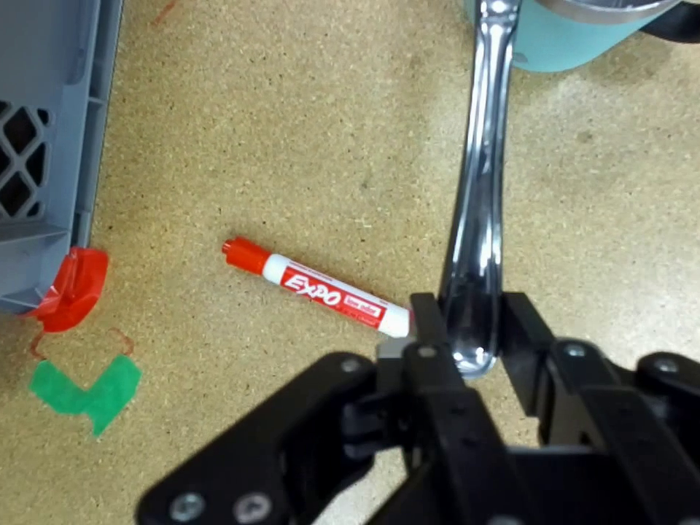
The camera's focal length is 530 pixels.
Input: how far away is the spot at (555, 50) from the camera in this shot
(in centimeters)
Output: 24.5 cm
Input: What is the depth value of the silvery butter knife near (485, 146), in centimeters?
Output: 16.0 cm
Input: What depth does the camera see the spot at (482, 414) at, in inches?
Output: 3.8 in
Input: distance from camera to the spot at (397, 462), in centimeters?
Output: 37.0 cm
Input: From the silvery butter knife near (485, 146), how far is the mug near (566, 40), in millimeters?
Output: 104 mm
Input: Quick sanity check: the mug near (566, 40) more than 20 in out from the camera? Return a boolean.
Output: false
